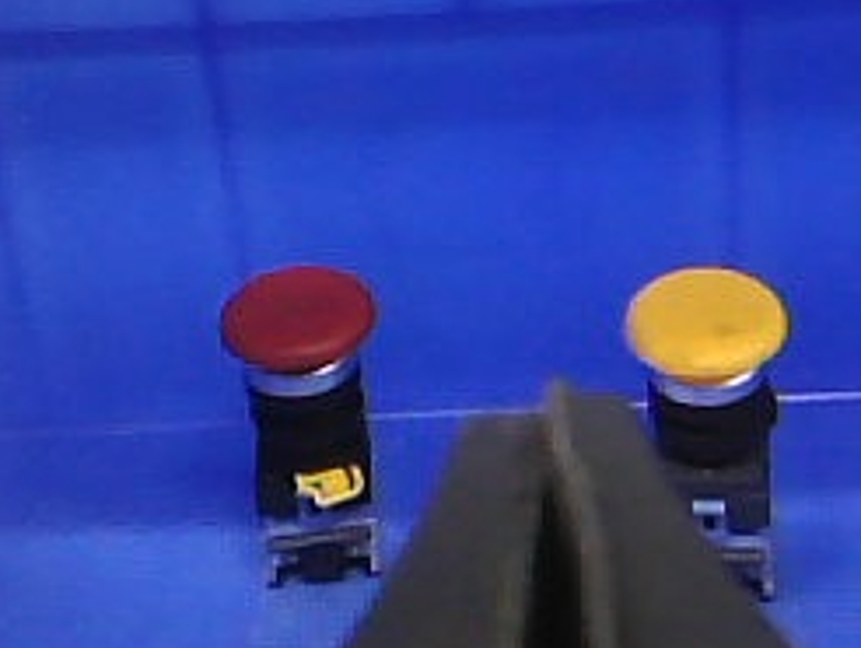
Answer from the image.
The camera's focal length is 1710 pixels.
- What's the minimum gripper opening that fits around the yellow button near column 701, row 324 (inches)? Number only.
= 1.4
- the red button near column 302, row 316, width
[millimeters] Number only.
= 36
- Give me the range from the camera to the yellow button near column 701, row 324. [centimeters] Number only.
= 39.3
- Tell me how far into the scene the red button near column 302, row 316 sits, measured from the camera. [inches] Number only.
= 16.1
